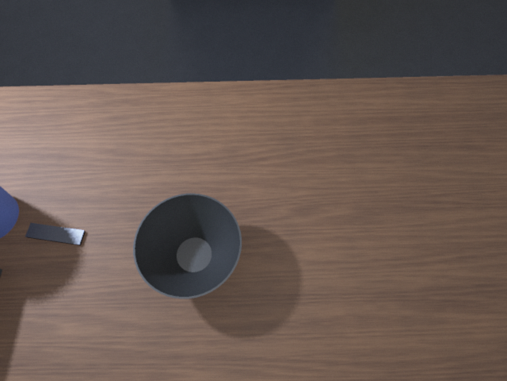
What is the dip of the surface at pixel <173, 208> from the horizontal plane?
56 deg
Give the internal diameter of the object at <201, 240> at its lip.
11 cm
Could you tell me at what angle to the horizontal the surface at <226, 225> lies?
56 deg
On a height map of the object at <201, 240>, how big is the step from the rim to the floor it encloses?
5 cm
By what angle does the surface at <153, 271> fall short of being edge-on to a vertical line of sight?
35 deg
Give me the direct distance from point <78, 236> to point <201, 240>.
15 cm
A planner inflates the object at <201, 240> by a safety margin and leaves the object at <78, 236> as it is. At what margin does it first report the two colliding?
9 cm
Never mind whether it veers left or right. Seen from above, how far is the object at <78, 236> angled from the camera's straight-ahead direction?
81 deg
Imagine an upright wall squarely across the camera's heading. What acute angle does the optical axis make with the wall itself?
24 deg
